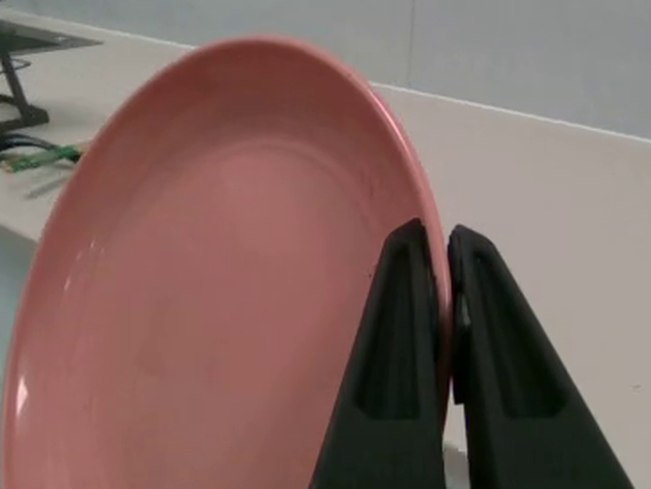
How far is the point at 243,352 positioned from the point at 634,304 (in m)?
0.302

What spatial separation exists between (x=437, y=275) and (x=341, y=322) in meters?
0.046

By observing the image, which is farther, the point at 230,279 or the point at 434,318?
the point at 230,279

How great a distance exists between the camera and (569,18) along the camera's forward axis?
706mm

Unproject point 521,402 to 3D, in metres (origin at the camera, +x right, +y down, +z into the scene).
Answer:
(0.028, 0.023, 0.081)

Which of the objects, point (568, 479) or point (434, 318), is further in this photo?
point (434, 318)

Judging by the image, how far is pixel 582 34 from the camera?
0.705 meters

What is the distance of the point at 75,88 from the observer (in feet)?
2.864

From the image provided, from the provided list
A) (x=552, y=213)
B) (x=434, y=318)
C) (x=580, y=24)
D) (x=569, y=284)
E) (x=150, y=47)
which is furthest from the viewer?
(x=150, y=47)

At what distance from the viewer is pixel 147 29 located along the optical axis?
1.216 metres

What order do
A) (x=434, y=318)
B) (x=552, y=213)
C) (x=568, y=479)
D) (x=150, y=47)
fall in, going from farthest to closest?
1. (x=150, y=47)
2. (x=552, y=213)
3. (x=434, y=318)
4. (x=568, y=479)

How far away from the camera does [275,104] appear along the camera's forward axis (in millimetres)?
166

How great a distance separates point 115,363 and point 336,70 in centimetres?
11.9

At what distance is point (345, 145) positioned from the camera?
15.1cm

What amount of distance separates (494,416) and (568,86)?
0.768 metres

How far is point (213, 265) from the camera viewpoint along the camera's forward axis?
179 millimetres

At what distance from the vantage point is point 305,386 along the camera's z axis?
15.0 centimetres

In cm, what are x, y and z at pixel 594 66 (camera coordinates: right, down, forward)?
(34.5, -22.8, 71.2)

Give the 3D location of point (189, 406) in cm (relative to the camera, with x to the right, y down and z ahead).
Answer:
(-3.9, 4.8, 17.4)

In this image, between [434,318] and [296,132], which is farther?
[296,132]

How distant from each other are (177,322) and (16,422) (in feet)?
0.211

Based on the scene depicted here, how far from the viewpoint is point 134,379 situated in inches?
7.43

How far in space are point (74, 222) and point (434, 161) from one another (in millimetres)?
461
